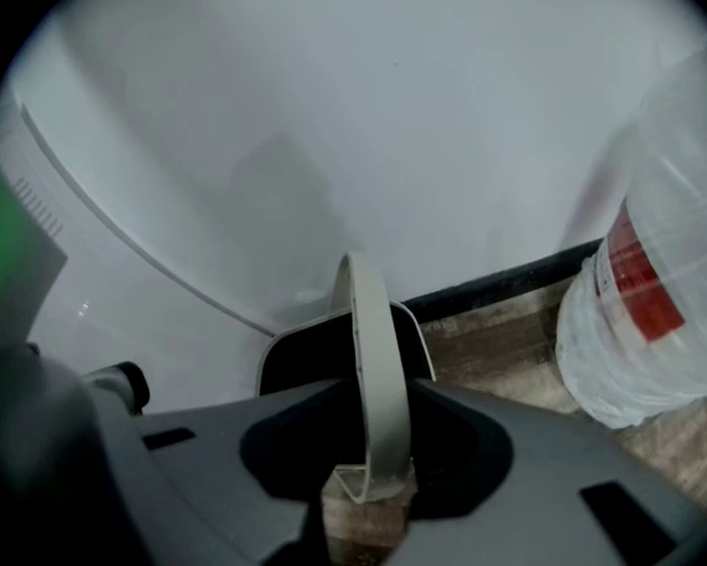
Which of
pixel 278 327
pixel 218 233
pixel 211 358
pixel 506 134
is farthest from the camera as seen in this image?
pixel 278 327

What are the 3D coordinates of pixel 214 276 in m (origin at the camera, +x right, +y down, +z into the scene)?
(-0.223, -0.011, 0.266)

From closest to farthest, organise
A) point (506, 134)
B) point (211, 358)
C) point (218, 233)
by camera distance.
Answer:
point (506, 134), point (218, 233), point (211, 358)

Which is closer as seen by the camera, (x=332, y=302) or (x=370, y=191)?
(x=370, y=191)

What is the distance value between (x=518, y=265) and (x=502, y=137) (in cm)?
22.7

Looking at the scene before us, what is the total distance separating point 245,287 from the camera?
29.1 centimetres

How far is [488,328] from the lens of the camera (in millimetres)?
319

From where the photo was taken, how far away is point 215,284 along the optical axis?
28.3 cm

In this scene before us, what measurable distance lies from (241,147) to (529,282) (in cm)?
47.8

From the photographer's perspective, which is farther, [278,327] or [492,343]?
[278,327]

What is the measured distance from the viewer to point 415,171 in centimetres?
15.4

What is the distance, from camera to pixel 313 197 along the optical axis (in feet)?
0.586

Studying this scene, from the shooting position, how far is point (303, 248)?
0.232 meters

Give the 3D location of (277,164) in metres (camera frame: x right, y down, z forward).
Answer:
(-0.070, -0.107, 0.150)

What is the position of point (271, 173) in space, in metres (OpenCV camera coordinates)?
(-0.078, -0.103, 0.156)

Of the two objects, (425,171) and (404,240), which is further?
(404,240)

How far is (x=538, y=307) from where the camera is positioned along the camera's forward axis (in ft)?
0.920

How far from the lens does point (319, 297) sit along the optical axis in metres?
0.316

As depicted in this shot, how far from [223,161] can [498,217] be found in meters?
0.307

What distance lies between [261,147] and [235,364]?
1.200 ft

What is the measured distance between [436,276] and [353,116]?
23.9 centimetres

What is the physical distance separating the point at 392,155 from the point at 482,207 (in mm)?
121

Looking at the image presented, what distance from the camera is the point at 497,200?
6.58 inches
